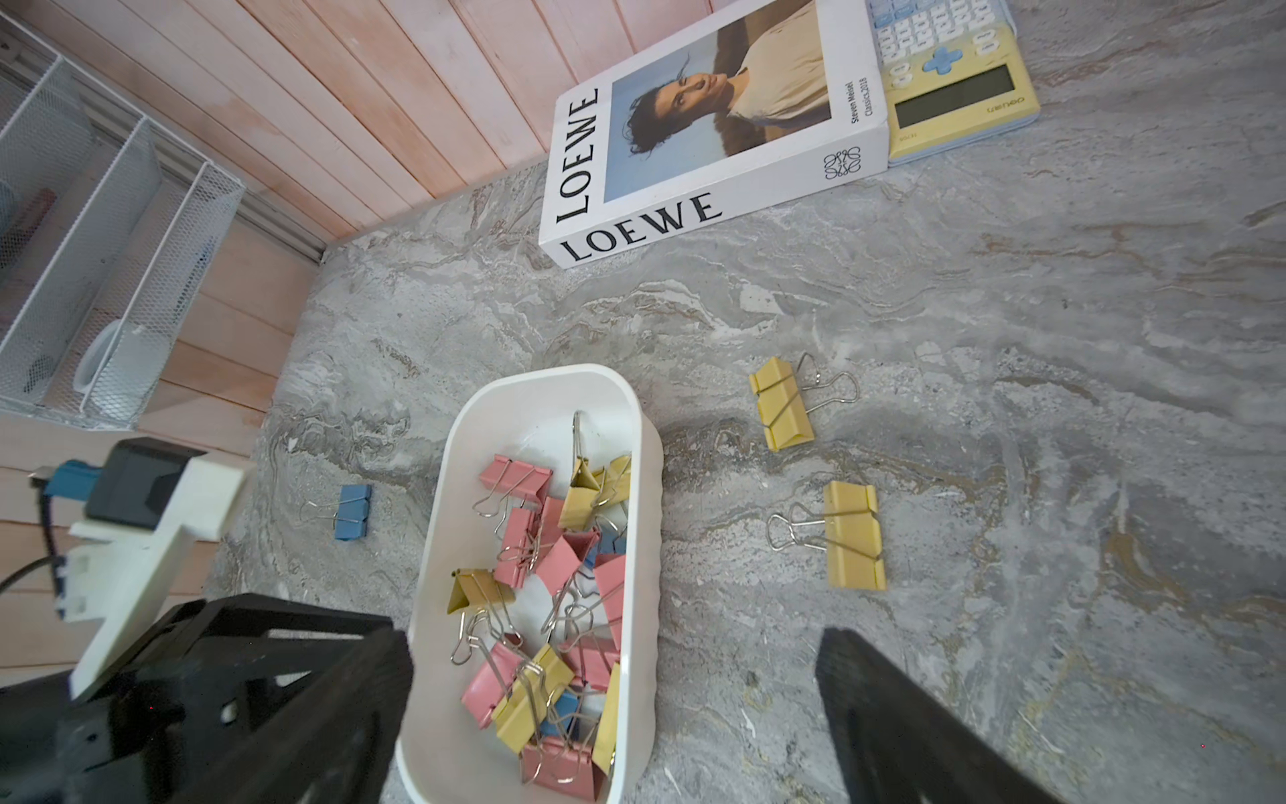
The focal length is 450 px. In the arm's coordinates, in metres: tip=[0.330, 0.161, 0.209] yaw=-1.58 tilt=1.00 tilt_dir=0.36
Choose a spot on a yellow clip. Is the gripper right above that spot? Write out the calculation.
Yellow clip: at (475, 590)
Spot straight below the gripper: (790, 634)
Gap right in the picture ≈ -0.198 m
Gap up in the picture ≈ 0.022 m
Picture right, in the arm's axes = (cos(yaw), sin(yaw)) = (cos(-1.58), sin(-1.58)) = (-0.009, -1.000)
Picture up, in the arm's axes = (-sin(yaw), cos(yaw)) = (1.000, -0.009)
Move = gap right × picture right + gap up × picture up = -0.198 × (-0.009, -1.000) + 0.022 × (1.000, -0.009) = (0.024, 0.198) m
Target = tip + move = (0.330, 0.161) + (0.024, 0.198) = (0.354, 0.359) m
Distance to move = √(0.024² + 0.198²) = 0.199 m
Lined up (within 0.02 m)? 0.199 ≥ 0.02, so no
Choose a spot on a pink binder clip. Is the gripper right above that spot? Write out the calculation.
Pink binder clip: at (609, 571)
Spot straight below the gripper: (790, 634)
Gap right in the picture ≈ -0.091 m
Gap up in the picture ≈ 0.030 m
Picture right, in the arm's axes = (cos(yaw), sin(yaw)) = (cos(-1.58), sin(-1.58)) = (-0.009, -1.000)
Picture up, in the arm's axes = (-sin(yaw), cos(yaw)) = (1.000, -0.009)
Move = gap right × picture right + gap up × picture up = -0.091 × (-0.009, -1.000) + 0.030 × (1.000, -0.009) = (0.031, 0.091) m
Target = tip + move = (0.330, 0.161) + (0.031, 0.091) = (0.361, 0.252) m
Distance to move = √(0.031² + 0.091²) = 0.096 m
Lined up (within 0.02 m)? 0.096 ≥ 0.02, so no
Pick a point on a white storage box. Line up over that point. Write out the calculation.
White storage box: at (457, 766)
Spot straight below the gripper: (790, 634)
Gap right in the picture ≈ -0.206 m
Gap up in the picture ≈ -0.074 m
Picture right, in the arm's axes = (cos(yaw), sin(yaw)) = (cos(-1.58), sin(-1.58)) = (-0.009, -1.000)
Picture up, in the arm's axes = (-sin(yaw), cos(yaw)) = (1.000, -0.009)
Move = gap right × picture right + gap up × picture up = -0.206 × (-0.009, -1.000) + (-0.074) × (1.000, -0.009) = (-0.072, 0.207) m
Target = tip + move = (0.330, 0.161) + (-0.072, 0.207) = (0.258, 0.368) m
Distance to move = √((-0.072)² + 0.207²) = 0.219 m
Lined up already (within 0.02 m)? 0.219 ≥ 0.02, so no
